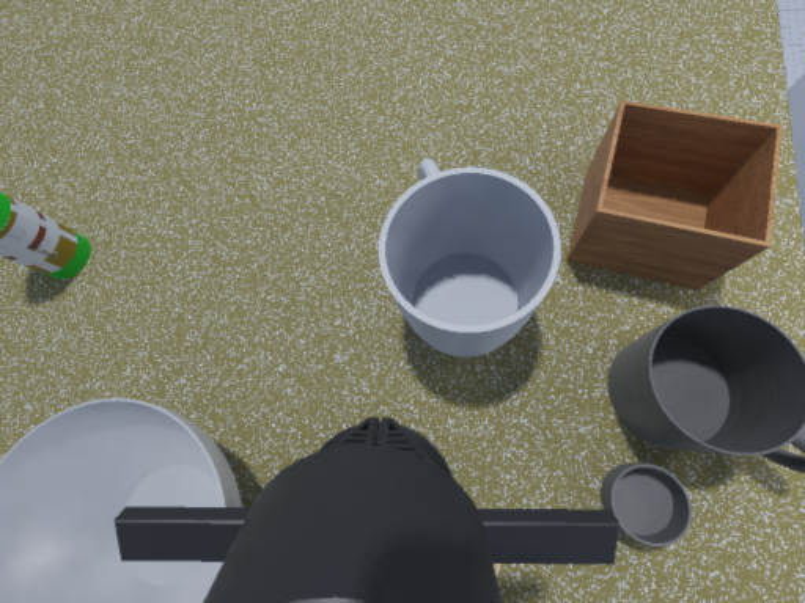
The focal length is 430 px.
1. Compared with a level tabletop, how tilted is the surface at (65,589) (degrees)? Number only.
55
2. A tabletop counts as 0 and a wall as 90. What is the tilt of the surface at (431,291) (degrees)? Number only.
0
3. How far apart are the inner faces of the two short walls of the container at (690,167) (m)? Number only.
0.090
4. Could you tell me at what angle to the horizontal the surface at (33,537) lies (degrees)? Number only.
61
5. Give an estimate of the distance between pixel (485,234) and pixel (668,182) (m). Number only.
0.159
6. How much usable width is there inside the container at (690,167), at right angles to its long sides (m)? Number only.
0.080
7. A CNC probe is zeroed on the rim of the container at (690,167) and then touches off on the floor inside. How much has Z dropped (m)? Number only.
0.076
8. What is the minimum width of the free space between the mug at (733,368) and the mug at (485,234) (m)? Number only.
0.065
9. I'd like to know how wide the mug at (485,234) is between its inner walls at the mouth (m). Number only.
0.093
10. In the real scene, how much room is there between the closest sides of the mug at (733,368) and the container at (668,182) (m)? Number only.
0.039
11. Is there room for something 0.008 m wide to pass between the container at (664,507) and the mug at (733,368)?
Yes
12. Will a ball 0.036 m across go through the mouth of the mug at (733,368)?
Yes
